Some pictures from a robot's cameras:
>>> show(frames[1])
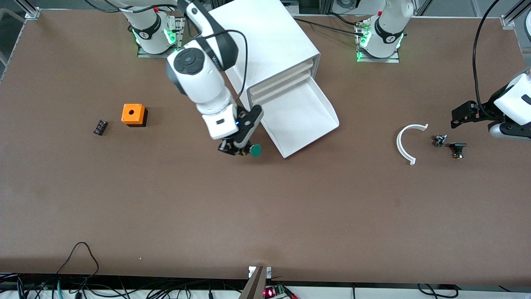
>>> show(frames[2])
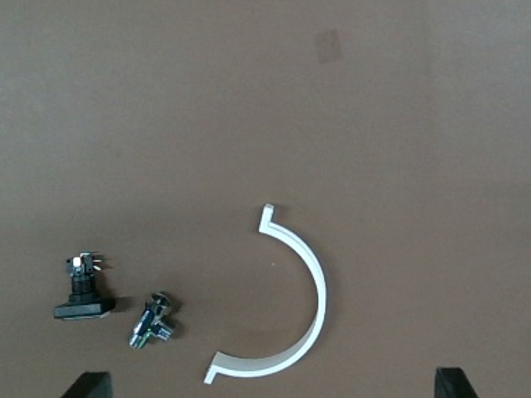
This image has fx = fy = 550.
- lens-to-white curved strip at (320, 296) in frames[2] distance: 0.555 m
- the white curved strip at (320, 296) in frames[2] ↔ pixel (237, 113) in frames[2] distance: 0.202 m
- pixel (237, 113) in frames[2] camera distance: 0.546 m
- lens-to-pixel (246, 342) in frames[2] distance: 0.582 m
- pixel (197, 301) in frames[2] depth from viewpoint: 0.581 m
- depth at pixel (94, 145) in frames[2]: 0.568 m
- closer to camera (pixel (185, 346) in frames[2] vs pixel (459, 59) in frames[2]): Pixel (459, 59) in frames[2]
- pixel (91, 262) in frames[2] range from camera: 0.579 m
